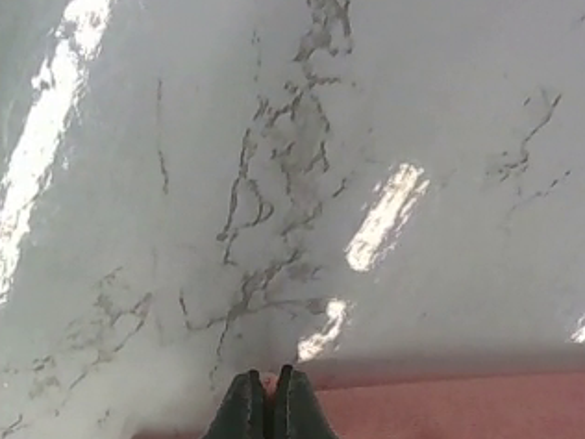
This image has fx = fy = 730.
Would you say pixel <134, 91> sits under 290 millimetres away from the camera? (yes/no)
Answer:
yes
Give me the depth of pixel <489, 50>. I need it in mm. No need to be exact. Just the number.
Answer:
135
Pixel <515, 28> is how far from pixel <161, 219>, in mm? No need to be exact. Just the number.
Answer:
74
